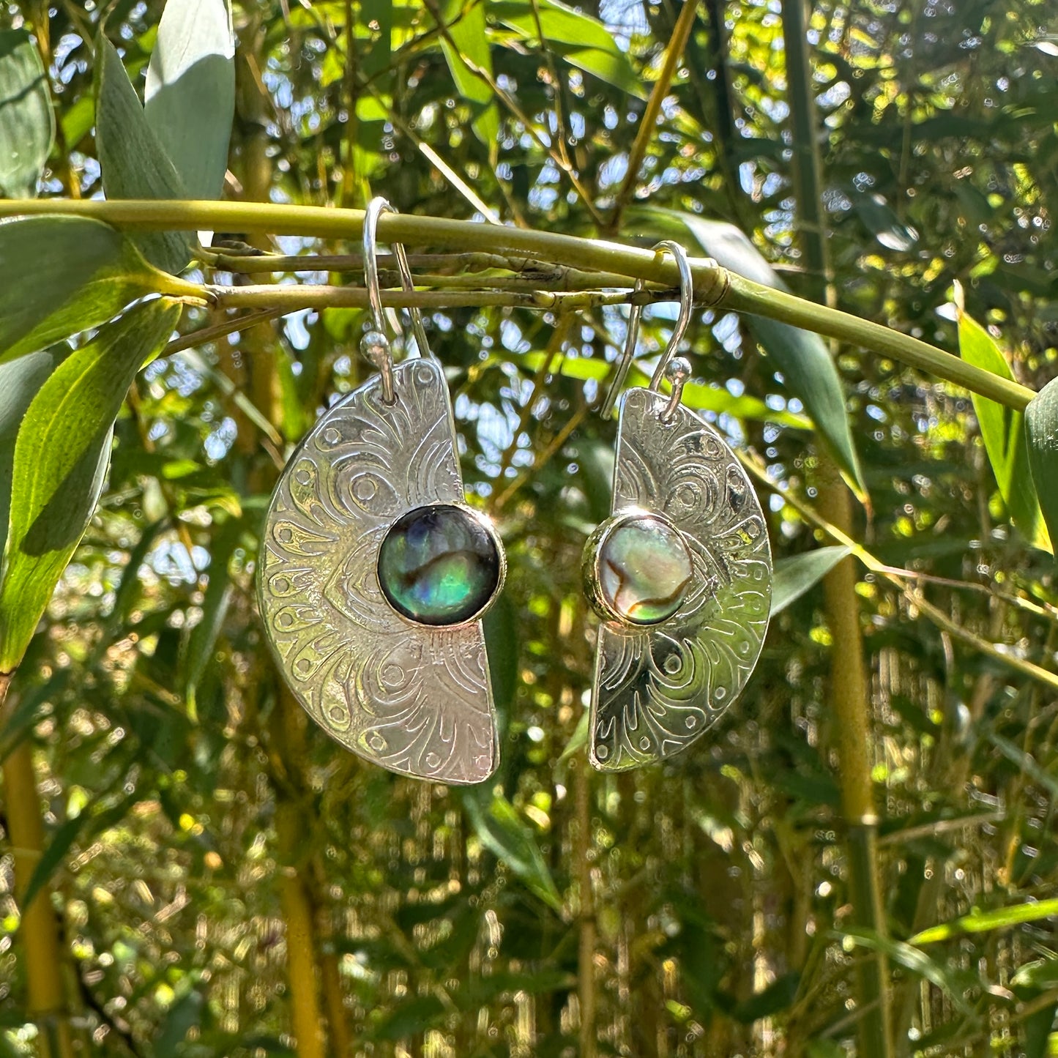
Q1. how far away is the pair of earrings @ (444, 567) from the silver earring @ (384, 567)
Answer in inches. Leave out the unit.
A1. 0.2

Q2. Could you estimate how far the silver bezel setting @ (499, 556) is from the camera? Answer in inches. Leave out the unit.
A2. 5.9

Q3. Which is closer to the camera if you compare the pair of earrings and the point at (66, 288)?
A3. point at (66, 288)

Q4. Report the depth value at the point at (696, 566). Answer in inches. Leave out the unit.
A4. 6.1

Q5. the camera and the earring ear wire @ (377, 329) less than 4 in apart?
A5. no

